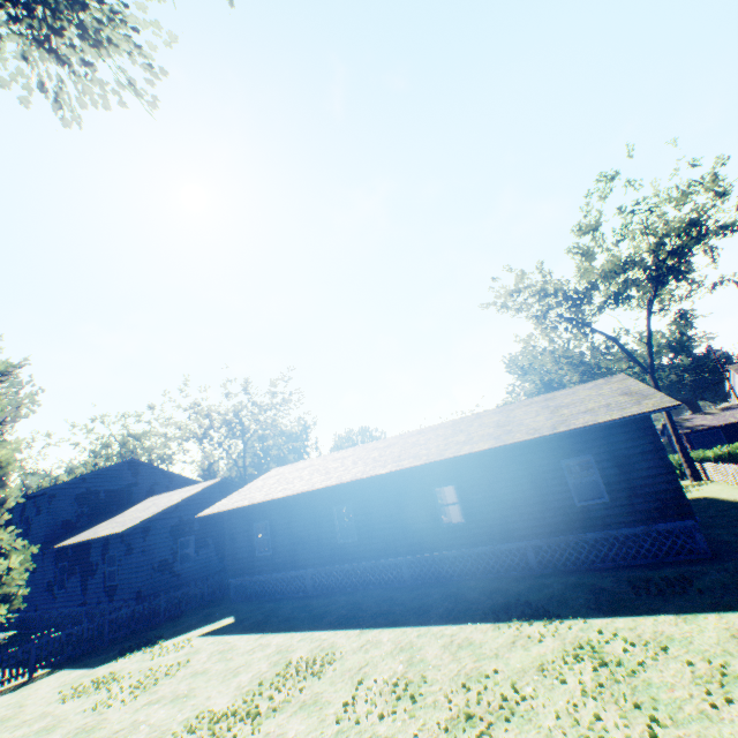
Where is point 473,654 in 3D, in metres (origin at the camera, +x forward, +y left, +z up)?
(8.20, -2.32, -6.34)

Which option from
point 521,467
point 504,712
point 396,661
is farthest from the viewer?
point 521,467

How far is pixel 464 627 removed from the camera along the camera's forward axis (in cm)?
973

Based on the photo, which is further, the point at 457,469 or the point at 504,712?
the point at 457,469

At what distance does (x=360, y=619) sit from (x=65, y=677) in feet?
33.8

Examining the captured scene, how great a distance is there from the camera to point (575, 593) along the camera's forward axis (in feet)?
34.5

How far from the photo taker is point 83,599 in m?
20.7

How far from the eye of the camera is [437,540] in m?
14.8

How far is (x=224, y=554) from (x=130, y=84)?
24746mm

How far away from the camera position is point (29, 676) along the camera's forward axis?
13.3 m

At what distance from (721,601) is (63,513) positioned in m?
33.4

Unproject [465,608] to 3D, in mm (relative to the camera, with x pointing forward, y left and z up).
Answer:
(11156, -2911, -7234)

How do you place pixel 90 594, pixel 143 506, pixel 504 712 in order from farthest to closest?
pixel 143 506 → pixel 90 594 → pixel 504 712

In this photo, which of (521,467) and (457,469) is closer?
(521,467)

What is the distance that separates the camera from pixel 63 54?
43.9 ft

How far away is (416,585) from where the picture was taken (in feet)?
48.9

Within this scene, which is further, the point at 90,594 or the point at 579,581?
the point at 90,594

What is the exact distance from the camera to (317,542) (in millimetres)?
17328

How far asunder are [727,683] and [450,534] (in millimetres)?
9465

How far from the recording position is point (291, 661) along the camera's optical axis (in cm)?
977

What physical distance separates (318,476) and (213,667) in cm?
865

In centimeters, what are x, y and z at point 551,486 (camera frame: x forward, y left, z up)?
(1337, -662, -424)

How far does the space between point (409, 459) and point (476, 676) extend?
8.61m
